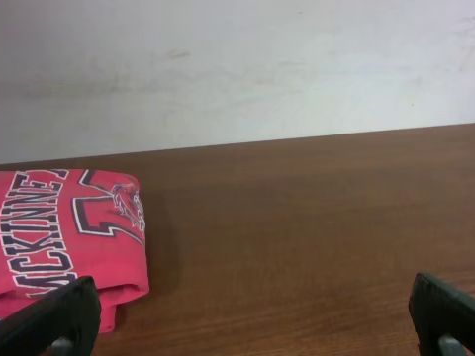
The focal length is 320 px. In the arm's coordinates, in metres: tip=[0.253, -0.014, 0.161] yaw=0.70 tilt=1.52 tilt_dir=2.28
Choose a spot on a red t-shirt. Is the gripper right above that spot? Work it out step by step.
Red t-shirt: at (30, 237)
Spot straight below the gripper: below the picture
Offset right in the picture ≈ -0.198 m
Offset up in the picture ≈ 0.144 m
Picture right, in the arm's axes = (cos(yaw), sin(yaw)) = (cos(0.70), sin(0.70)) = (0.765, 0.644)
Picture up, in the arm's axes = (-sin(yaw), cos(yaw)) = (-0.644, 0.765)
Move = offset right × picture right + offset up × picture up = -0.198 × (0.765, 0.644) + 0.144 × (-0.644, 0.765) = (-0.244, -0.017) m
Goal = tip + move = (0.253, -0.014) + (-0.244, -0.017) = (0.009, -0.031) m
Distance to move = √((-0.244)² + (-0.017)²) = 0.245 m
Lined up (within 0.02 m)? 0.245 ≥ 0.02, so no
